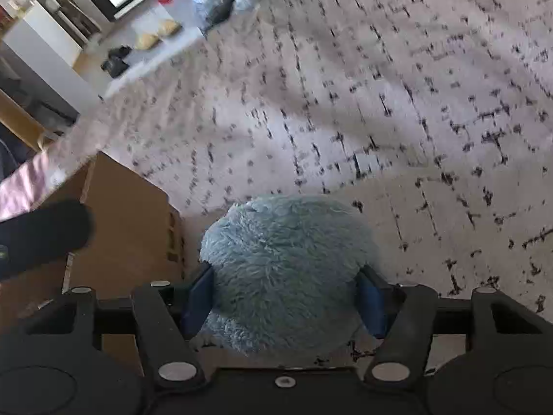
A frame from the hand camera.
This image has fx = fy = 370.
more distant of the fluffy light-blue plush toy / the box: The box
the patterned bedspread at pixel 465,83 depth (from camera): 0.263 meters
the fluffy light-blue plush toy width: 0.051 meters
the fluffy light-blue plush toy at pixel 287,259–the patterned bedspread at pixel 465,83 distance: 0.226 meters
